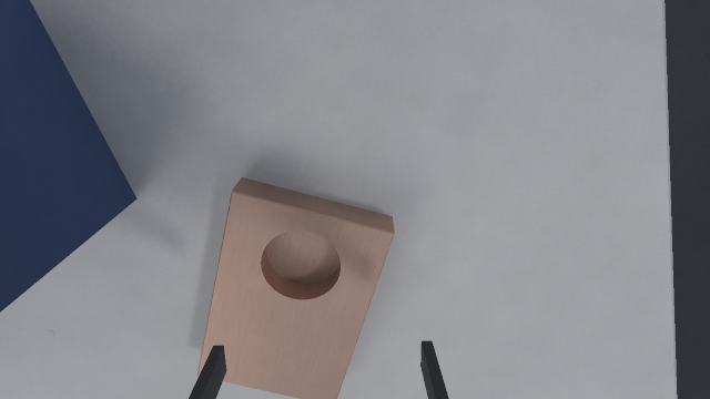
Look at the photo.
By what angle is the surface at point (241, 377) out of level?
0°
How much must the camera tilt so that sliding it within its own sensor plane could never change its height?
22°
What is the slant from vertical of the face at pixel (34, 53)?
0°
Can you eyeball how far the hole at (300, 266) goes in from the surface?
0.4 in
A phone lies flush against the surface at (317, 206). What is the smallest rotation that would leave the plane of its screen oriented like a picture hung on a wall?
0°
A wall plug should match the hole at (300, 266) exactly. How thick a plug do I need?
1.2 in
